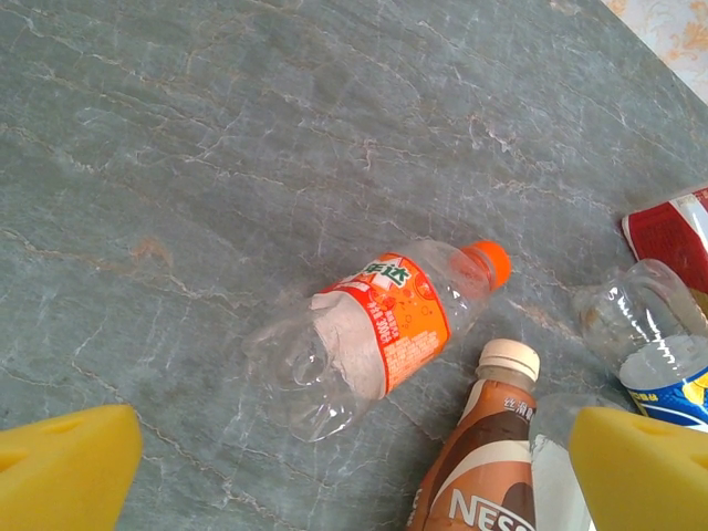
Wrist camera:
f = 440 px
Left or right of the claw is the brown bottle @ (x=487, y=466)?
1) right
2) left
1

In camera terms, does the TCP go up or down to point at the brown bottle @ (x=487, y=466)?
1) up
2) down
2

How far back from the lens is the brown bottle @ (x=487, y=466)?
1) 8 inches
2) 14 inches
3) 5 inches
1

